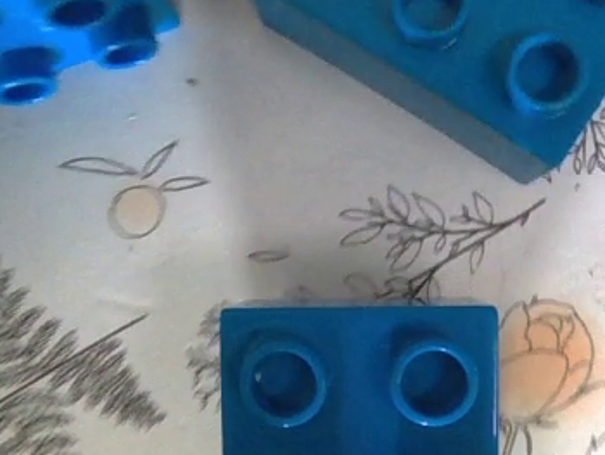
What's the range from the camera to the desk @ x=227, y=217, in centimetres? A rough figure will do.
Roughly 10 cm.

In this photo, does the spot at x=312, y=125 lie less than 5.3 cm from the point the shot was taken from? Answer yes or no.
No.

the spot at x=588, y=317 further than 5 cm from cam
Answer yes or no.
Yes.

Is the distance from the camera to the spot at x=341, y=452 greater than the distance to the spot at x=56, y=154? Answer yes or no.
No.

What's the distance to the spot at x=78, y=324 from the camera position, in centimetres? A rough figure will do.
Roughly 11 cm.

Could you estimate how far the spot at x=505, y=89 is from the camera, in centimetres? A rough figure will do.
Roughly 8 cm.

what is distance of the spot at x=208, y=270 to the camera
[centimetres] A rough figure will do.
Roughly 10 cm.

